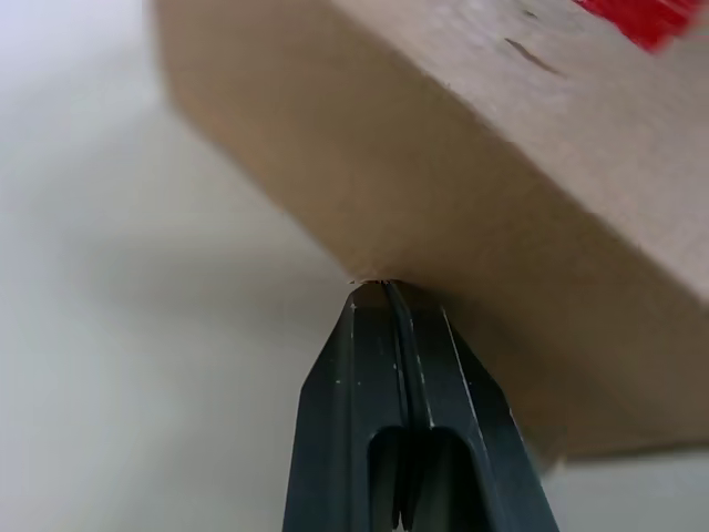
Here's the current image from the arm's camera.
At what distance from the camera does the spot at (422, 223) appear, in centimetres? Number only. 7.6
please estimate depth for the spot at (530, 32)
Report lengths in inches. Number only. 2.8
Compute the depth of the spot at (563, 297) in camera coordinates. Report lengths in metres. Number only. 0.066
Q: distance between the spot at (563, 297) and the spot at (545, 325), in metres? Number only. 0.007
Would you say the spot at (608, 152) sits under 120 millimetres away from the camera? Yes
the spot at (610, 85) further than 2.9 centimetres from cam Yes
